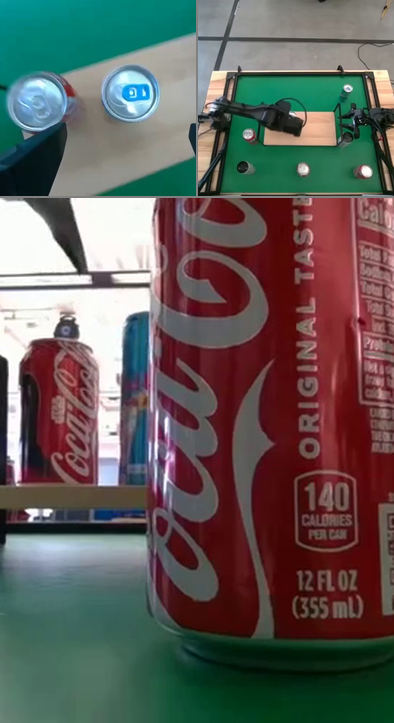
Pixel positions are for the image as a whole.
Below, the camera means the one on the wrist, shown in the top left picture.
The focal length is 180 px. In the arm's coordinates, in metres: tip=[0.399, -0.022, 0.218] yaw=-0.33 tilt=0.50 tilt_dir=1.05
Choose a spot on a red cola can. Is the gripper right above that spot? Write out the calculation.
Red cola can: pixel (37, 103)
Spot straight below the gripper: (108, 127)
Offset right in the image: about -0.075 m
Offset up in the image: about 0.023 m
Image right, in the arm's axes = (cos(yaw), sin(yaw)) = (cos(-0.33), sin(-0.33)) = (0.946, -0.324)
Image up, in the arm's axes = (-sin(yaw), cos(yaw)) = (0.324, 0.946)
Move = offset right * image right + offset up * image up = -0.075 * (0.946, -0.324) + 0.023 * (0.324, 0.946) = (-0.063, 0.046) m
Target = tip + move = (0.399, -0.022) + (-0.063, 0.046) = (0.336, 0.024) m
Length of the move = sqrt((-0.063)^2 + 0.046^2) = 0.078 m
Lined up (within 0.02 m)? 0.078 >= 0.02, so no
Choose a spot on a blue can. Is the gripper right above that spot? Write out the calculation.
Blue can: pixel (130, 94)
Spot straight below the gripper: (108, 127)
Offset right in the image: about 0.010 m
Offset up in the image: about 0.031 m
Image right, in the arm's axes = (cos(yaw), sin(yaw)) = (cos(-0.33), sin(-0.33)) = (0.946, -0.324)
Image up, in the arm's axes = (-sin(yaw), cos(yaw)) = (0.324, 0.946)
Move = offset right * image right + offset up * image up = 0.010 * (0.946, -0.324) + 0.031 * (0.324, 0.946) = (0.020, 0.026) m
Target = tip + move = (0.399, -0.022) + (0.020, 0.026) = (0.419, 0.004) m
Length of the move = sqrt(0.020^2 + 0.026^2) = 0.033 m
Lined up (within 0.02 m)? 0.033 >= 0.02, so no
